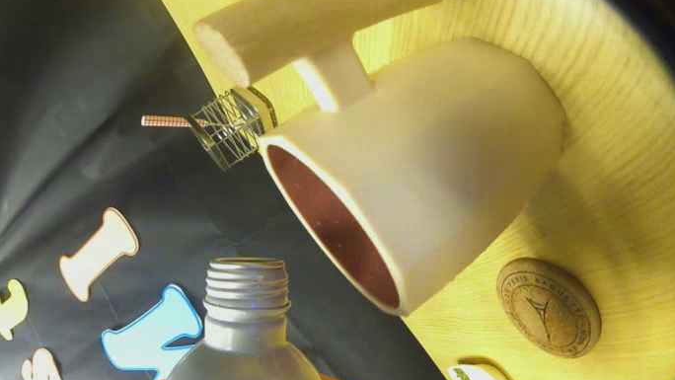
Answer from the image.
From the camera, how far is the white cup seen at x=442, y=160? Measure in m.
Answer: roughly 0.078 meters
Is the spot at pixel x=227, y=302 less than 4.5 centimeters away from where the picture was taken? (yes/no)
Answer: no
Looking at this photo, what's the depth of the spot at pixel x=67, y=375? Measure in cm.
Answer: roughly 49.0 centimeters
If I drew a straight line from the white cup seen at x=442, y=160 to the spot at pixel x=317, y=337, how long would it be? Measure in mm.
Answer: roughly 576 millimeters
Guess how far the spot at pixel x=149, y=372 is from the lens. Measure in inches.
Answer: roughly 19.9 inches
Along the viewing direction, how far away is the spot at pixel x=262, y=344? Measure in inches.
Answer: roughly 3.6 inches
